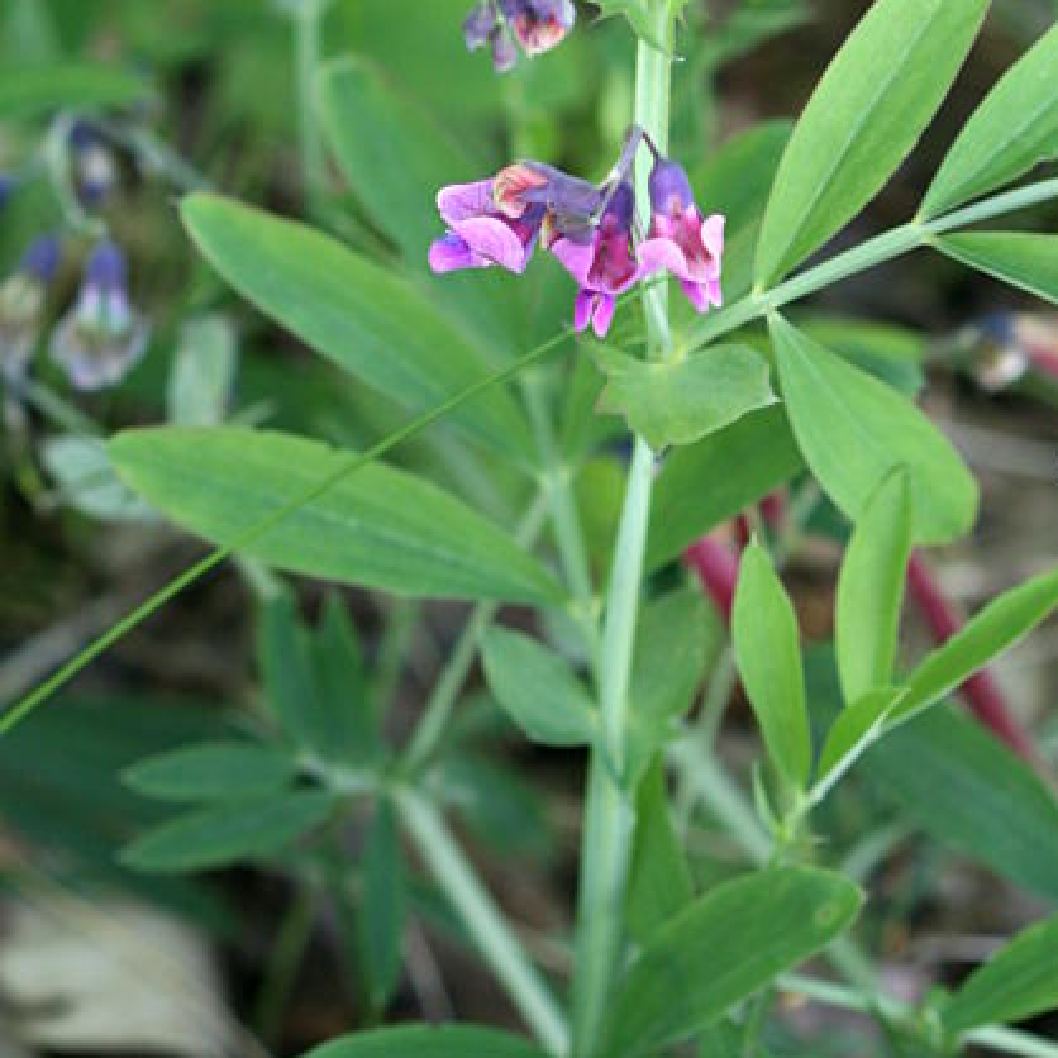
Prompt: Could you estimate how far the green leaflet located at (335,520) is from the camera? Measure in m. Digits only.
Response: 0.392

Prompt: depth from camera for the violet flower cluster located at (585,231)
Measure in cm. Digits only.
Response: 33.5

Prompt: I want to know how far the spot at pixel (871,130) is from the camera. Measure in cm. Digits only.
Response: 36.7

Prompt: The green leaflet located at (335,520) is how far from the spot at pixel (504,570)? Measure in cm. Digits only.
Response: 2.1

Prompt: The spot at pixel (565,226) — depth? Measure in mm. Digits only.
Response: 336

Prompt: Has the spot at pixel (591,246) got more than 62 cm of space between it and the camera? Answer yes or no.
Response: no

